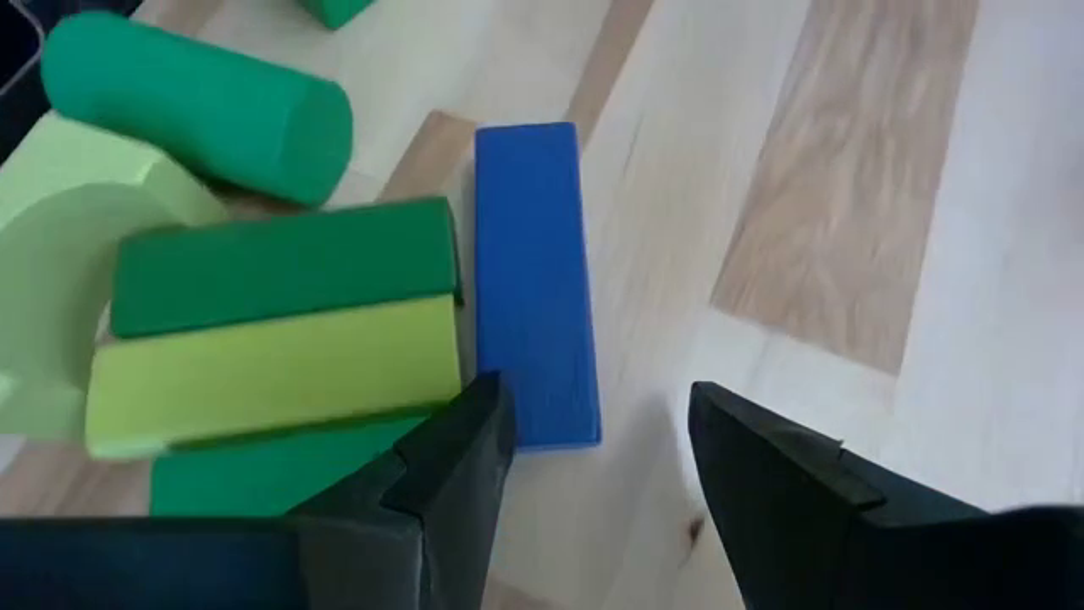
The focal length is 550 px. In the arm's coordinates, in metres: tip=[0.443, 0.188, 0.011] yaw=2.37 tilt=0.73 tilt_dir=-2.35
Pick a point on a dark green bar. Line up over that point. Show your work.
Dark green bar: pixel (278, 263)
Going straight down, the gripper lands at: (603, 402)
Error right in the picture ≈ -0.065 m
Error up in the picture ≈ 0.026 m
Picture right, in the arm's axes = (cos(yaw), sin(yaw)) = (cos(2.37), sin(2.37)) = (-0.717, 0.697)
Picture up, in the arm's axes = (-sin(yaw), cos(yaw)) = (-0.697, -0.717)
Move = error right × picture right + error up × picture up = -0.065 × (-0.717, 0.697) + 0.026 × (-0.697, -0.717) = (0.028, -0.064) m
New position = tip + move = (0.443, 0.188) + (0.028, -0.064) = (0.471, 0.124) m
Distance to move = √(0.028² + (-0.064)²) = 0.070 m
Already lined up (within 0.02 m)? 0.070 ≥ 0.02, so no
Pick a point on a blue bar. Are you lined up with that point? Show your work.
Blue bar: pixel (534, 278)
Going straight down, the gripper lands at: (603, 402)
Error right in the picture ≈ -0.014 m
Error up in the picture ≈ 0.024 m
Picture right, in the arm's axes = (cos(yaw), sin(yaw)) = (cos(2.37), sin(2.37)) = (-0.717, 0.697)
Picture up, in the arm's axes = (-sin(yaw), cos(yaw)) = (-0.697, -0.717)
Move = error right × picture right + error up × picture up = -0.014 × (-0.717, 0.697) + 0.024 × (-0.697, -0.717) = (-0.007, -0.027) m
New position = tip + move = (0.443, 0.188) + (-0.007, -0.027) = (0.436, 0.161) m
Distance to move = √((-0.007)² + (-0.027)²) = 0.028 m
Lined up (within 0.02 m)? 0.028 ≥ 0.02, so no
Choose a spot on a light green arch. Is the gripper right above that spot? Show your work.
Light green arch: pixel (51, 221)
Going straight down, the gripper lands at: (603, 402)
Error right in the picture ≈ -0.111 m
Error up in the picture ≈ 0.033 m
Picture right, in the arm's axes = (cos(yaw), sin(yaw)) = (cos(2.37), sin(2.37)) = (-0.717, 0.697)
Picture up, in the arm's axes = (-sin(yaw), cos(yaw)) = (-0.697, -0.717)
Move = error right × picture right + error up × picture up = -0.111 × (-0.717, 0.697) + 0.033 × (-0.697, -0.717) = (0.057, -0.101) m
New position = tip + move = (0.443, 0.188) + (0.057, -0.101) = (0.500, 0.087) m
Distance to move = √(0.057² + (-0.101)²) = 0.116 m
Lined up (within 0.02 m)? 0.116 ≥ 0.02, so no
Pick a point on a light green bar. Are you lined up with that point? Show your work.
Light green bar: pixel (271, 373)
Going straight down, the gripper lands at: (603, 402)
Error right in the picture ≈ -0.064 m
Error up in the picture ≈ 0.004 m
Picture right, in the arm's axes = (cos(yaw), sin(yaw)) = (cos(2.37), sin(2.37)) = (-0.717, 0.697)
Picture up, in the arm's axes = (-sin(yaw), cos(yaw)) = (-0.697, -0.717)
Move = error right × picture right + error up × picture up = -0.064 × (-0.717, 0.697) + 0.004 × (-0.697, -0.717) = (0.043, -0.047) m
New position = tip + move = (0.443, 0.188) + (0.043, -0.047) = (0.486, 0.141) m
Distance to move = √(0.043² + (-0.047)²) = 0.064 m
Lined up (within 0.02 m)? 0.064 ≥ 0.02, so no
